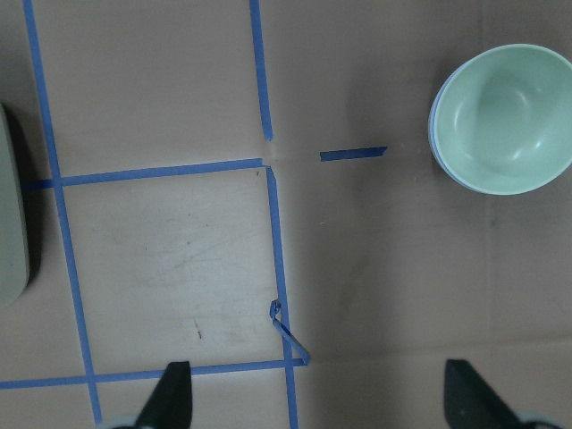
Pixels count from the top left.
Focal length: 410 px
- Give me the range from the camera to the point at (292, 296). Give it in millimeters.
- 481 mm.
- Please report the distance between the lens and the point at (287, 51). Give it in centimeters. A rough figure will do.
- 44 cm.
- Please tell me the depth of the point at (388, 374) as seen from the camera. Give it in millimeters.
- 495 mm.
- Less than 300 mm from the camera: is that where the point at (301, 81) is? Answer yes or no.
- No.
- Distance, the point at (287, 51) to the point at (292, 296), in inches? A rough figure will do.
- 11 in.
